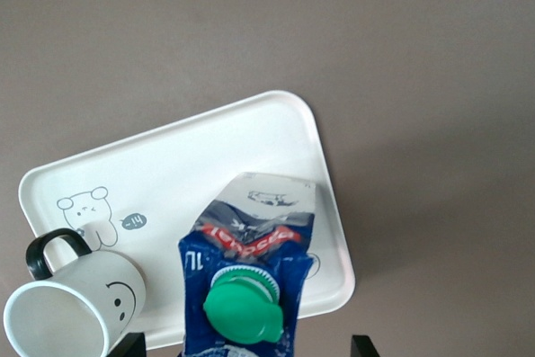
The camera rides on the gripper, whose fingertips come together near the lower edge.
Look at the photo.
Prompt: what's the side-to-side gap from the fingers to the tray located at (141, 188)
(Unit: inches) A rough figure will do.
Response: 5 in left.

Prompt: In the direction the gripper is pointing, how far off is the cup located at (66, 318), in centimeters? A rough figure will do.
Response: About 18 cm.

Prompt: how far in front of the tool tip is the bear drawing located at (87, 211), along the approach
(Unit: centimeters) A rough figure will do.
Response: About 21 cm.

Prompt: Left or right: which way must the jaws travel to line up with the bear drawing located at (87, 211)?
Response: Left.

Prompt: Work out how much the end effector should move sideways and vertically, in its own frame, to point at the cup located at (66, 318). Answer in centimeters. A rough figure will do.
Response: 20 cm left and 6 cm down.

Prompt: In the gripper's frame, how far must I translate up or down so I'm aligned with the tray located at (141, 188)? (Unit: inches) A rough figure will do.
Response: 3 in up.

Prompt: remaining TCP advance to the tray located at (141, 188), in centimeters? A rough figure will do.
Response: About 19 cm.

